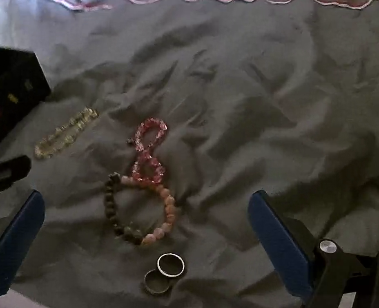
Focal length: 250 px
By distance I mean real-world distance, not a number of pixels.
Please compute the straight-line distance between pixel <282, 260> and pixel <92, 110>. ~0.241 m
Please compute the straight-line distance between pixel <247, 266> and pixel <236, 234>. ~0.027 m
Please compute the straight-line distance between pixel <230, 183> and pixel <54, 126>. ~0.196 m
Estimate depth: pixel <313, 210>. ~0.189 m
From where this photo was taken, how far away is pixel <282, 260>? ~0.084 m
